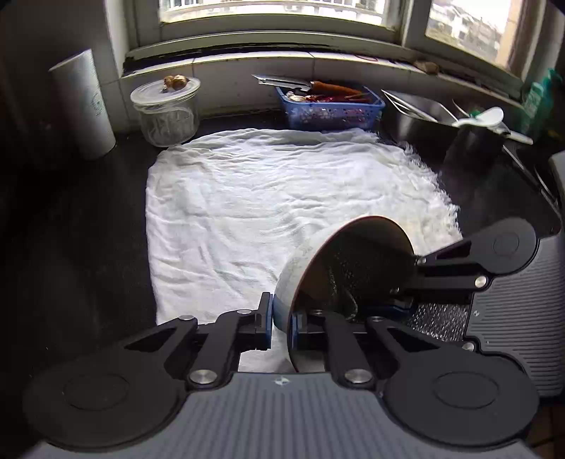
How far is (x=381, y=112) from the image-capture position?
1.313 feet

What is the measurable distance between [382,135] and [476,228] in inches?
8.31

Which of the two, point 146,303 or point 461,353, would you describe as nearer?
point 461,353

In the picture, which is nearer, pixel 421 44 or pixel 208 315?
pixel 208 315

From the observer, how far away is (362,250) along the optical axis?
0.506 ft

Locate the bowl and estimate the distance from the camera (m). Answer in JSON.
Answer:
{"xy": [348, 266], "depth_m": 0.151}

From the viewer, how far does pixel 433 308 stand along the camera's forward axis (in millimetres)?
135

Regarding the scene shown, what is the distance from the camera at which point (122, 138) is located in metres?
0.37

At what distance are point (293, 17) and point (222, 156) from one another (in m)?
0.32

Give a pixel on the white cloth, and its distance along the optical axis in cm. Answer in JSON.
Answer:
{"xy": [268, 197], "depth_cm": 28.3}

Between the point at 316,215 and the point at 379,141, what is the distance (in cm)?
19.6

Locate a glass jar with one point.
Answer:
(165, 111)

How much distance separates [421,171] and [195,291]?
12.89 inches

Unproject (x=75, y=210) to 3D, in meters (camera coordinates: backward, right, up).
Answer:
(-0.265, -0.266, 0.033)

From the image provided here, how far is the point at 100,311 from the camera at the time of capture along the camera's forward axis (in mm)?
191

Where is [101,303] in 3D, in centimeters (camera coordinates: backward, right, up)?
(-19.6, -16.4, -6.2)

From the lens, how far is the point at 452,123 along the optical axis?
363 mm

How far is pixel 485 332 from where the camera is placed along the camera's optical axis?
0.297 ft

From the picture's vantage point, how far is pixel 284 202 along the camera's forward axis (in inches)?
11.01

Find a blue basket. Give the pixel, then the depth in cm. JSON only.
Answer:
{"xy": [330, 107], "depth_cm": 33.9}

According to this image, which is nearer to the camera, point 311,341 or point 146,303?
point 311,341
